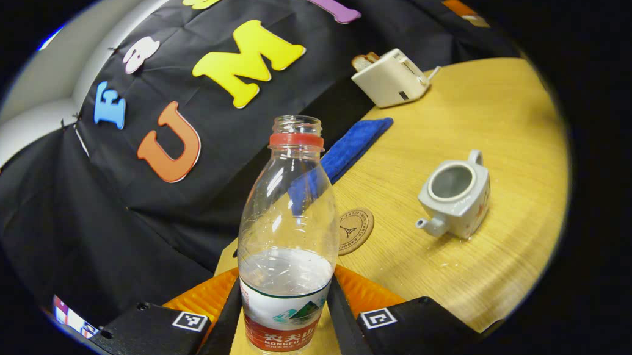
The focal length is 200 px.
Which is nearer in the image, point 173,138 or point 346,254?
point 346,254

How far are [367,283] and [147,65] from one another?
39.44 inches

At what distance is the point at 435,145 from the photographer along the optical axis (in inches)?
10.85

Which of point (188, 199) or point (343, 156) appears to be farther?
point (188, 199)

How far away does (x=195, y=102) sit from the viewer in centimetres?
54.1

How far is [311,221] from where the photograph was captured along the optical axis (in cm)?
9.2

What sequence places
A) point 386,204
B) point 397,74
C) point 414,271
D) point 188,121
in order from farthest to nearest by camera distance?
point 188,121, point 397,74, point 386,204, point 414,271

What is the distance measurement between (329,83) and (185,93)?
50.8 centimetres

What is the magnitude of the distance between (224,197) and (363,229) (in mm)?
537

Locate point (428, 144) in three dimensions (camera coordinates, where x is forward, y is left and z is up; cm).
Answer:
(29.3, -19.6, 6.6)

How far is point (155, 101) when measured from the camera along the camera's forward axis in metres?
0.51

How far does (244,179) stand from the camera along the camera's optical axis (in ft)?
2.05

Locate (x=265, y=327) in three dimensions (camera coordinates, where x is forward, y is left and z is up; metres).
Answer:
(0.083, 0.026, -0.104)

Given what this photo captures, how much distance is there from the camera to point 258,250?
8.7cm

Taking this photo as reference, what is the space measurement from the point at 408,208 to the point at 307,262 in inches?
7.37

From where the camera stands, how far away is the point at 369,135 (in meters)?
0.46

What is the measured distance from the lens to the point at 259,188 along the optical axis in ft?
0.32

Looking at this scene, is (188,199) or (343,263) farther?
(188,199)

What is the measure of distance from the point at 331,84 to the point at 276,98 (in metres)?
0.19

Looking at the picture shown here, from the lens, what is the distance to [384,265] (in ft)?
0.61

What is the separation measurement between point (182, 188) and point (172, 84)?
0.46 m

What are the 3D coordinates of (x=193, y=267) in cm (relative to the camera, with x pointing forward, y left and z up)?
(60.7, 49.1, -42.3)

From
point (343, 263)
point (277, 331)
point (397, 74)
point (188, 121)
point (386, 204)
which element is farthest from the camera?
point (188, 121)
